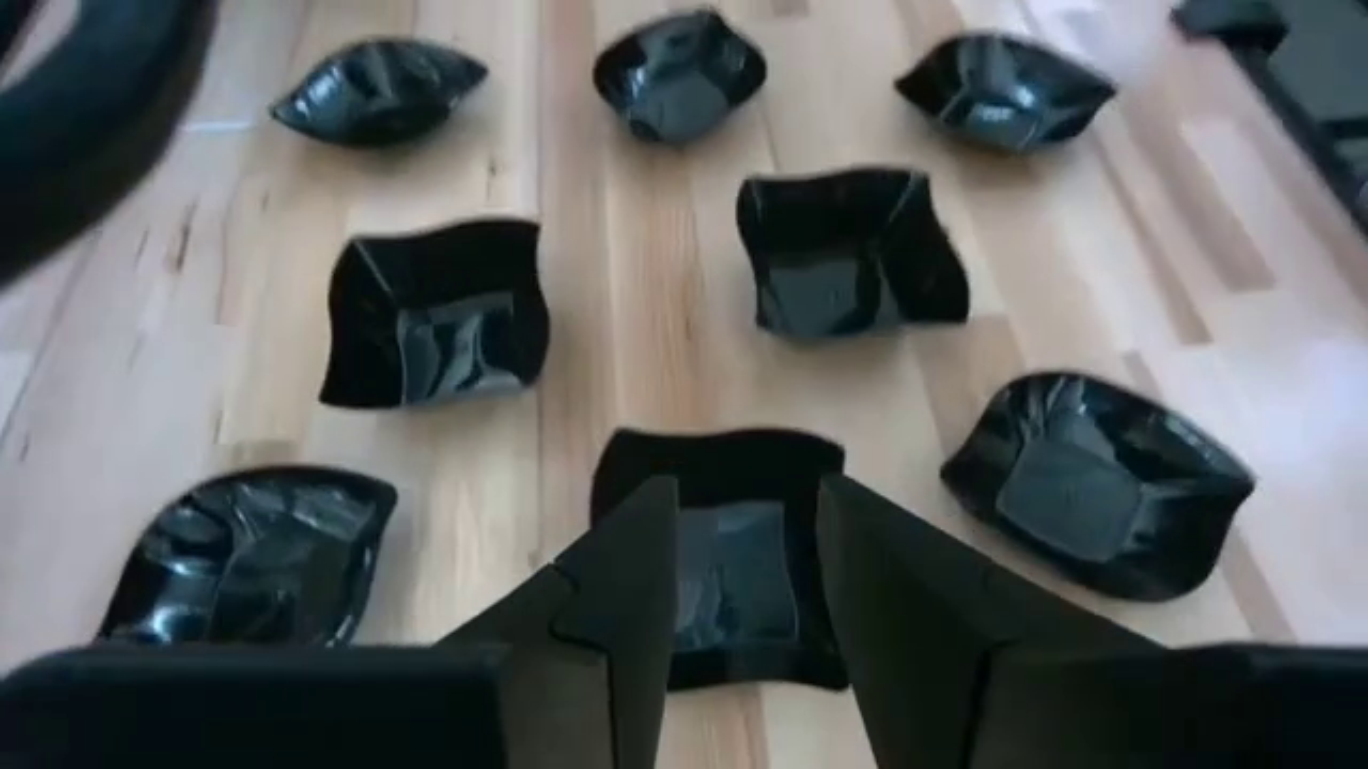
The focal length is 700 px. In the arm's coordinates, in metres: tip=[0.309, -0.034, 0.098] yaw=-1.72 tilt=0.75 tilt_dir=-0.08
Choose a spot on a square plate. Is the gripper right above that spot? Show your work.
Square plate: at (727, 560)
Where the gripper would land: (746, 609)
Error right in the picture ≈ -0.007 m
Error up in the picture ≈ 0.018 m
Picture right, in the arm's axes = (cos(yaw), sin(yaw)) = (cos(-1.72), sin(-1.72)) = (-0.149, -0.989)
Picture up, in the arm's axes = (-sin(yaw), cos(yaw)) = (0.989, -0.149)
Move = error right × picture right + error up × picture up = -0.007 × (-0.149, -0.989) + 0.018 × (0.989, -0.149) = (0.019, 0.004) m
Target = tip + move = (0.309, -0.034) + (0.019, 0.004) = (0.328, -0.030) m
Length of the move = √(0.019² + 0.004²) = 0.019 m
Lined up (within 0.02 m)? 0.019 < 0.02, so yes
